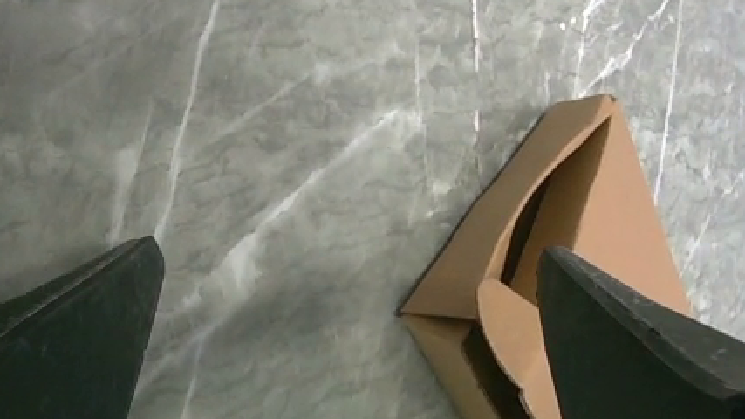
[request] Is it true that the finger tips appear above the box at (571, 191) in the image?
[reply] No.
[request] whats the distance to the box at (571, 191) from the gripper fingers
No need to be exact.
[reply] 6 in.
